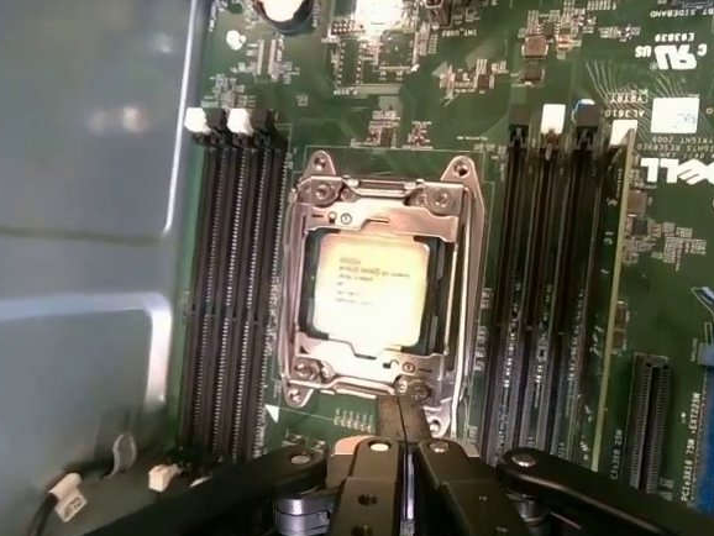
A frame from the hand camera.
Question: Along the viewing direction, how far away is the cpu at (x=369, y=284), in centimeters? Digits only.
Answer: 17.9

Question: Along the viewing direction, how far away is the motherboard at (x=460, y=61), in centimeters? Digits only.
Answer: 17.6

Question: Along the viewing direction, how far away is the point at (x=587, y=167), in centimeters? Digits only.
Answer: 15.9

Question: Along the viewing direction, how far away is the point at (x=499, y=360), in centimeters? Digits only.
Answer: 17.0

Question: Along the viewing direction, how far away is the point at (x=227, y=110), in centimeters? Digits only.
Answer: 19.1

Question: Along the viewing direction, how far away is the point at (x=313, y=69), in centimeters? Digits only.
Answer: 19.5

